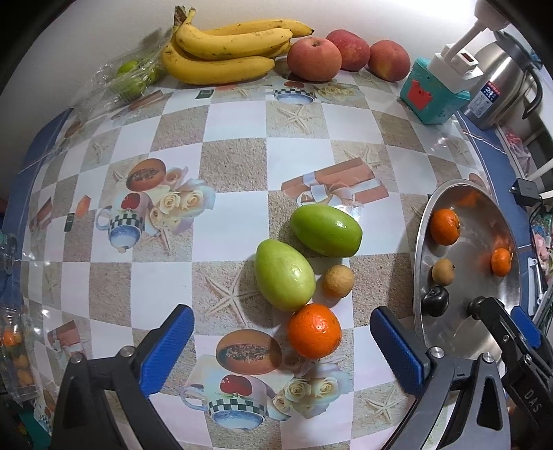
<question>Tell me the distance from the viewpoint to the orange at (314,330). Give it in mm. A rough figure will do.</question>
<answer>128 mm.</answer>
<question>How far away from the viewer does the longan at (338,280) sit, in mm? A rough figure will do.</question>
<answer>147 mm.</answer>
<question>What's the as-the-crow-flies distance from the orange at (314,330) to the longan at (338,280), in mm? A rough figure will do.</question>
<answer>40 mm.</answer>
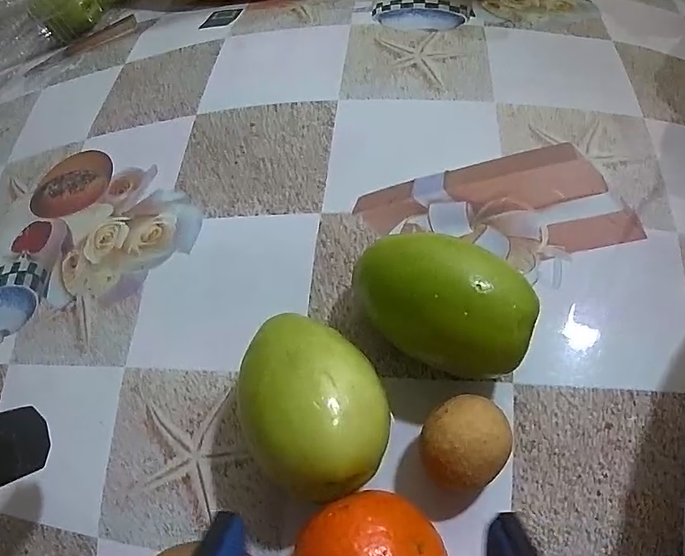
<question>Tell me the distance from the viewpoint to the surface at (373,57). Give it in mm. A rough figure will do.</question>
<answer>227 mm.</answer>
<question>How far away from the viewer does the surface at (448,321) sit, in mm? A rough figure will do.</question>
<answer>129 mm.</answer>
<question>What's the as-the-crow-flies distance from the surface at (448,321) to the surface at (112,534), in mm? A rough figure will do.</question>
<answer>128 mm.</answer>
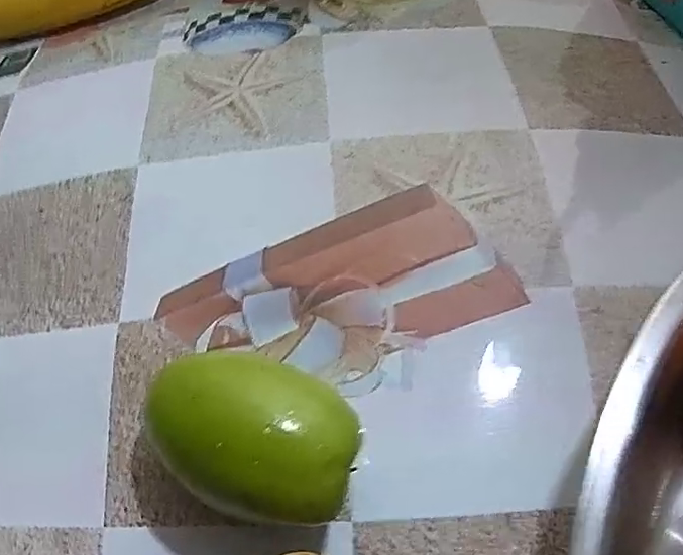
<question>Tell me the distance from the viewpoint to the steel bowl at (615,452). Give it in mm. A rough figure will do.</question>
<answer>115 mm.</answer>
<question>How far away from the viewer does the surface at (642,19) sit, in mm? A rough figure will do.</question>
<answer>243 mm.</answer>
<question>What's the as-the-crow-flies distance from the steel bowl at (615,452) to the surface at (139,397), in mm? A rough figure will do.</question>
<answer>124 mm.</answer>
